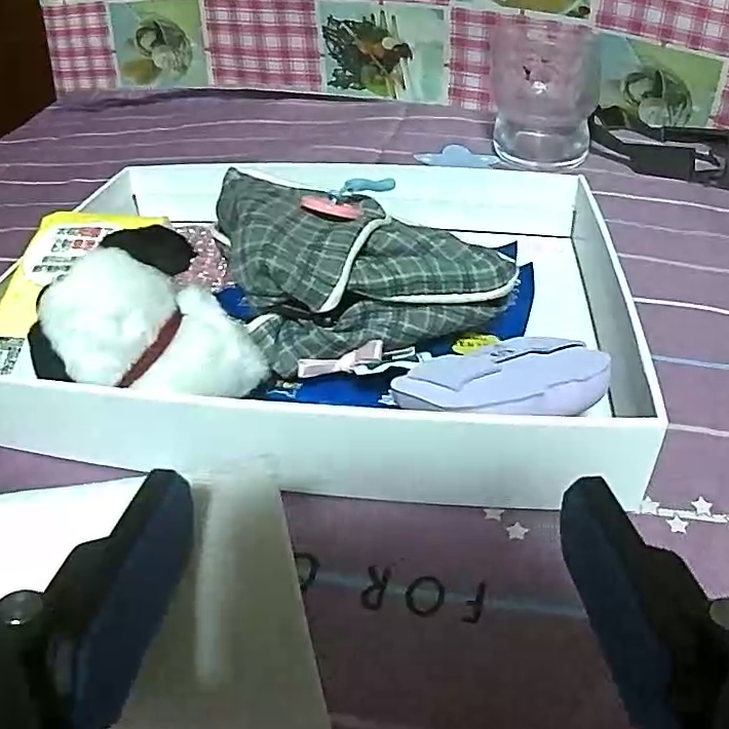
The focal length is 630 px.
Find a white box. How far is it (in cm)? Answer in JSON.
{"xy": [328, 452], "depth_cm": 18.8}
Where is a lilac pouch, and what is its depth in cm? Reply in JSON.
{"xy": [549, 377], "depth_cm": 18.6}
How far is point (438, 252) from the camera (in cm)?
23.6
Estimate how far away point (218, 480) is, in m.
0.145
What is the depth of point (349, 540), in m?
0.188
